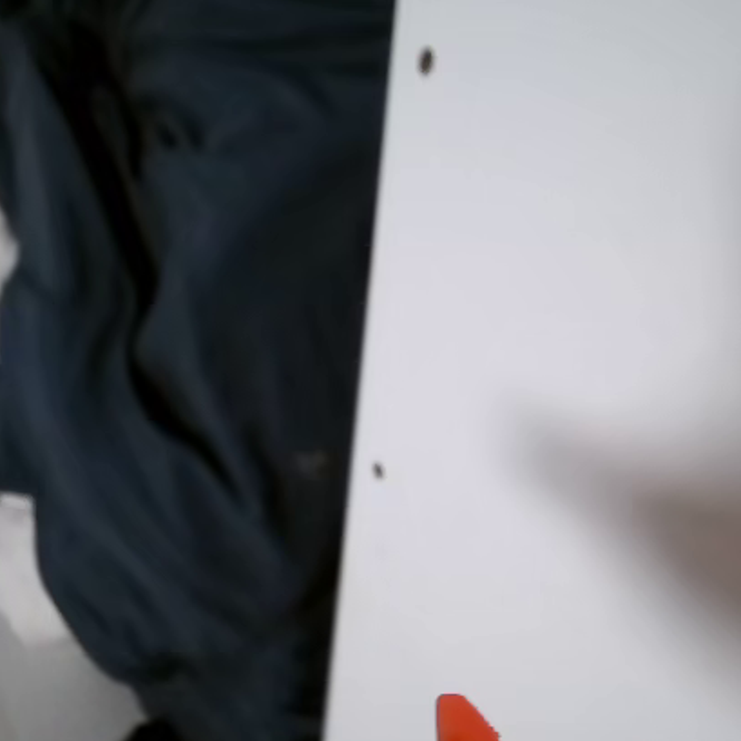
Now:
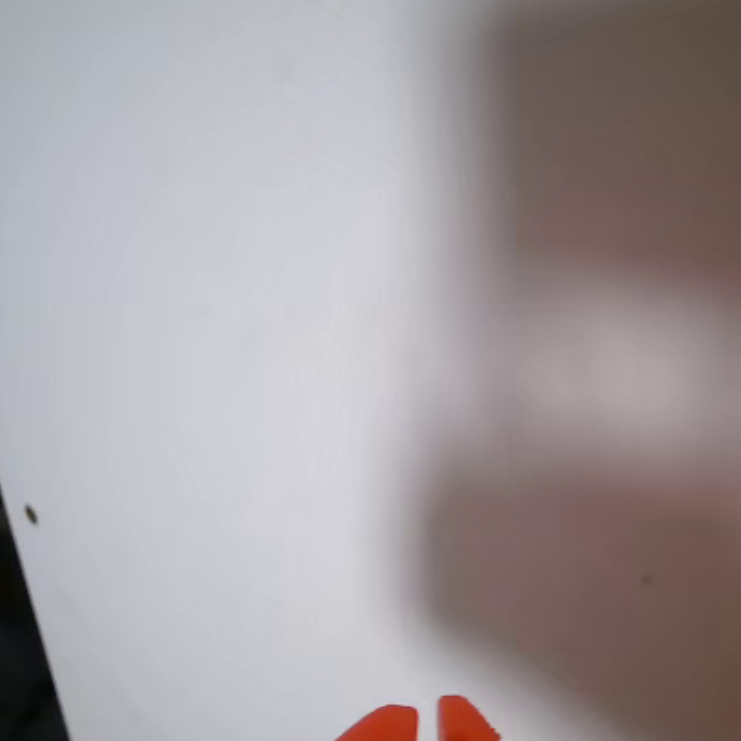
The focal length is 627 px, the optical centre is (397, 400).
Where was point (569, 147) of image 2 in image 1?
out of view
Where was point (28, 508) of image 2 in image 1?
[377, 464]
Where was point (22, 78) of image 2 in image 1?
[529, 124]
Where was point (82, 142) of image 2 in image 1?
[571, 182]
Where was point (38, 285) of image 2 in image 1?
[474, 289]
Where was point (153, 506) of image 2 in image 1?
[515, 493]
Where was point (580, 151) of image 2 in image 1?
out of view
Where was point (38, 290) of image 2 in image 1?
[472, 294]
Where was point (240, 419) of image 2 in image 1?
[647, 439]
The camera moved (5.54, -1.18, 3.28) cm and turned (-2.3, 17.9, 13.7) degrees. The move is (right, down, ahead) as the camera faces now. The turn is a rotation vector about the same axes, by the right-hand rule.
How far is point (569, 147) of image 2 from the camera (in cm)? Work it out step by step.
Match in image 1: out of view, so can't triangulate
Estimated depth ≈ 10.4 cm
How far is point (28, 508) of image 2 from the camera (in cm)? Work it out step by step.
Match in image 1: (377, 464)
Lens distortion: small
Corrected for the turn = (377, 464) rotated by (2.3, -17.9, -13.7) degrees = (189, 469)
Parallax in x = 189 - 28 = 161 px
Pixels from centre = 189 - 397 = -208 px
Depth = (focal length * move right - pixels from centre * move ahead) / parallax = (627 * 5.54 - (-208) * 3.28) / 161 = (3473.58 - (-682.24)) / 161 = 4155.82 / 161 = 25.8 cm
